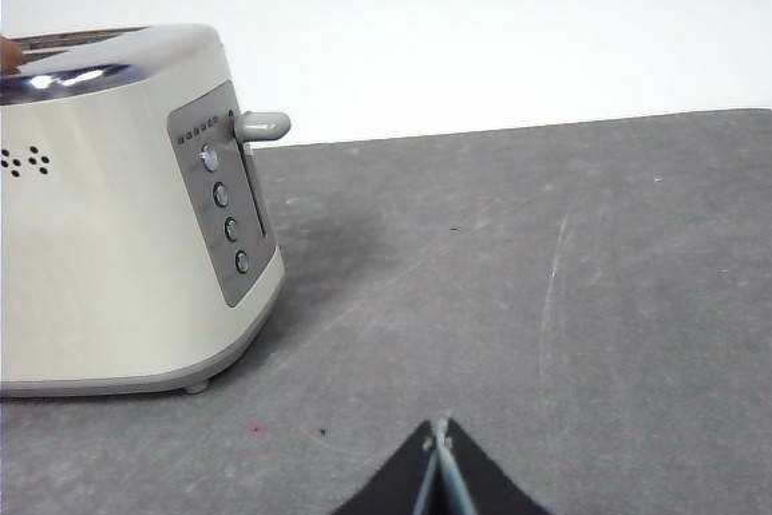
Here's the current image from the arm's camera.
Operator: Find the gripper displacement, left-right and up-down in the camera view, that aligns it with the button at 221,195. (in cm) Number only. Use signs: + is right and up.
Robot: (-12.1, +1.4)
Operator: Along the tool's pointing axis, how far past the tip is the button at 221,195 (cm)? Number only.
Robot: 23.4
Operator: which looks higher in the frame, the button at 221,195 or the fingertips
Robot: the button at 221,195
